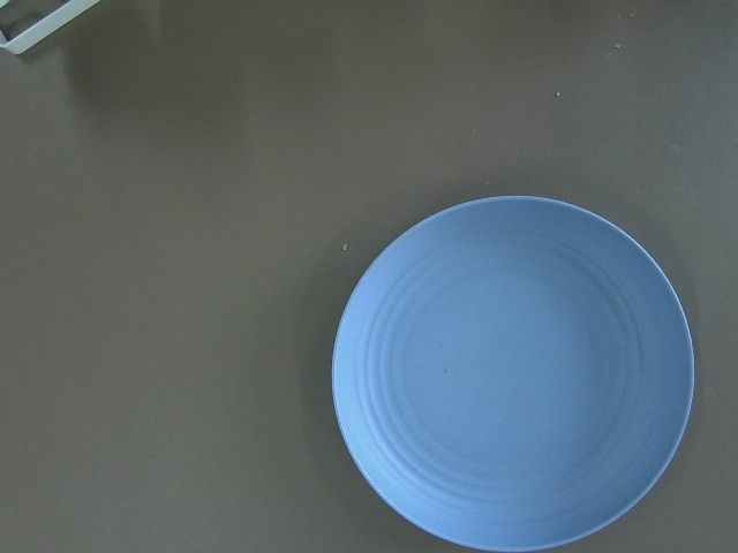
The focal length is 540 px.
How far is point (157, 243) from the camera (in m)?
0.36
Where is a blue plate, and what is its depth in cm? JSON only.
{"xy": [513, 360], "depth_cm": 35.1}
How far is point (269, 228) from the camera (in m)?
0.35
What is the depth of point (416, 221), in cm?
35.2
